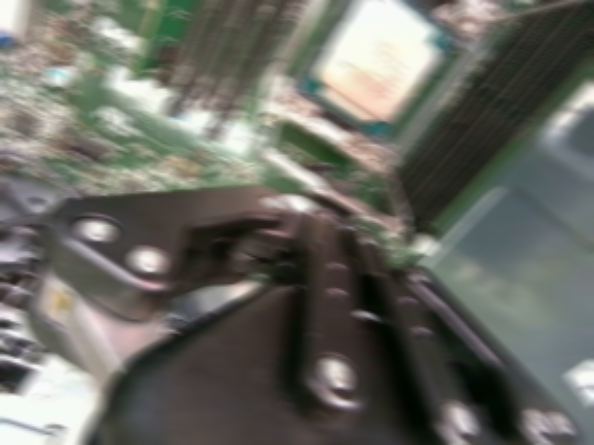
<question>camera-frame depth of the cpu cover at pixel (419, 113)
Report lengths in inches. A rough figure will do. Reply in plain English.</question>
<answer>Maybe 7 inches.</answer>
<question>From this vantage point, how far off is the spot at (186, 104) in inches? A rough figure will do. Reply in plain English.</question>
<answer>Around 6 inches.</answer>
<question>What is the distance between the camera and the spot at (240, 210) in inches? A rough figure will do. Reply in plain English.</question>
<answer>Roughly 4 inches from the viewpoint.</answer>
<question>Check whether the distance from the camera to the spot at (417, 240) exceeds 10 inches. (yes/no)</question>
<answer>no</answer>
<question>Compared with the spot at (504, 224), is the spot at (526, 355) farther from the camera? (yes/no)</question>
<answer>no</answer>
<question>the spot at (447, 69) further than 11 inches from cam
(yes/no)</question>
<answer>no</answer>
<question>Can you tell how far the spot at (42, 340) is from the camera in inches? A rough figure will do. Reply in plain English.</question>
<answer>That's 3 inches.</answer>
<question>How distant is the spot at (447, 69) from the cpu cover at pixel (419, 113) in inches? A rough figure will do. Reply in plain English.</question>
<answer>About 1 inch, straight-line.</answer>
